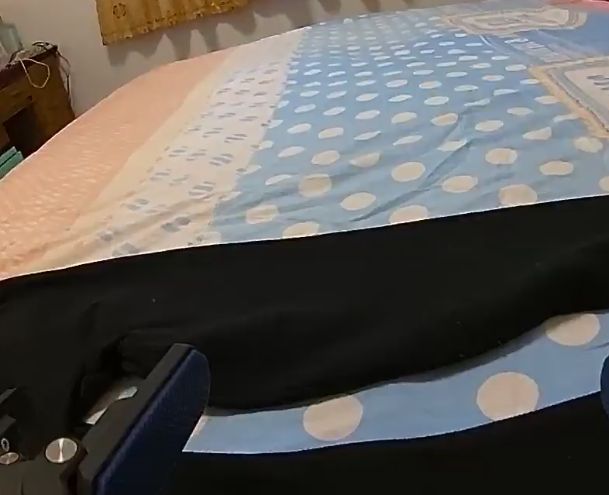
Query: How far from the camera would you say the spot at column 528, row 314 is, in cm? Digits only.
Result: 24.5
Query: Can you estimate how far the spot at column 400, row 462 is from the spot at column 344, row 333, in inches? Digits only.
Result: 3.8
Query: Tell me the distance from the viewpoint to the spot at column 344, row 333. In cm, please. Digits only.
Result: 28.4
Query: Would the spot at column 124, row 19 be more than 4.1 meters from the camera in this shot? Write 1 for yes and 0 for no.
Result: 0
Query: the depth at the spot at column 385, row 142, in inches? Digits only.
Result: 19.8
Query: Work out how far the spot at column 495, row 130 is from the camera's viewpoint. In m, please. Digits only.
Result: 0.463
